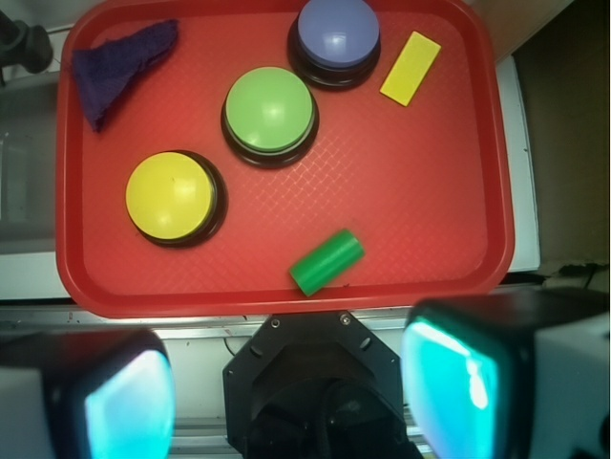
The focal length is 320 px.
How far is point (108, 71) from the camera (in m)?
0.266
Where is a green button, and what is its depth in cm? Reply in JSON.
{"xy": [270, 110], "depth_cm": 25.1}
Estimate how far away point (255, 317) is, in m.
0.278
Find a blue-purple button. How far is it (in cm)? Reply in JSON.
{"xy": [337, 32], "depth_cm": 25.7}
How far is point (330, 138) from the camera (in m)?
0.286
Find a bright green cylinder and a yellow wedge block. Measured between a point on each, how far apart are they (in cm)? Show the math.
Bright green cylinder: pixel (326, 260), depth ≈ 25.6 cm
Yellow wedge block: pixel (410, 67), depth ≈ 27.7 cm
Difference in the image plane ≈ 19.0 cm
Depth difference = 27.7 − 25.6 = 2.1 cm
Total distance = √(difference in the image plane² + depth difference²) = √(19.0² + 2.1²) = 19.1 cm
